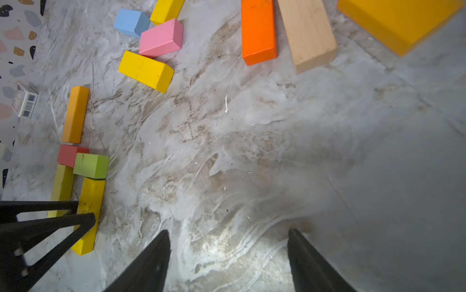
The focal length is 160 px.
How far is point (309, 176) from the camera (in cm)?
12.4
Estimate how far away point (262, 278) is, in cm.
12.8
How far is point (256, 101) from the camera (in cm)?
15.0
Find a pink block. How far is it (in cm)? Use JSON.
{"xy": [161, 40], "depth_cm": 19.6}
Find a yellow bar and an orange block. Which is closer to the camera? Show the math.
Yellow bar: pixel (91, 197), depth ~ 21.9 cm
Orange block: pixel (258, 22), depth ~ 14.4 cm
Depths: 14.4 < 21.9
Closer: orange block
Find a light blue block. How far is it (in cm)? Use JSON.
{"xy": [131, 22], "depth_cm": 23.0}
